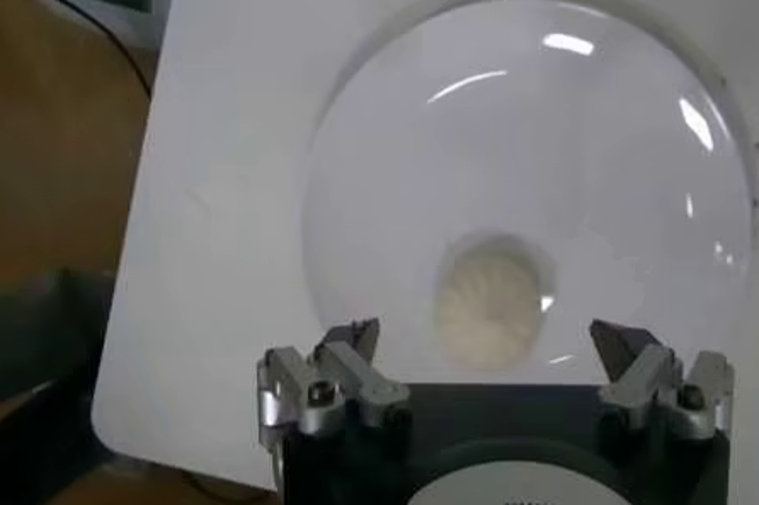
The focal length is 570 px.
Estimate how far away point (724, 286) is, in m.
0.400
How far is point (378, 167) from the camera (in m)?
0.398
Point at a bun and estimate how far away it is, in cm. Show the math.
Location: (494, 301)
Edges: (466, 366), (511, 251)
Apparent size = √((511 − 466)² + (366 − 251)²) = 123 px
Actual size ≈ 8.7 cm
Distance = focal length × actual size / apparent size = 570 × 8.7 / 123 = 40.3 cm
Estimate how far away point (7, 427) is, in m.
0.687
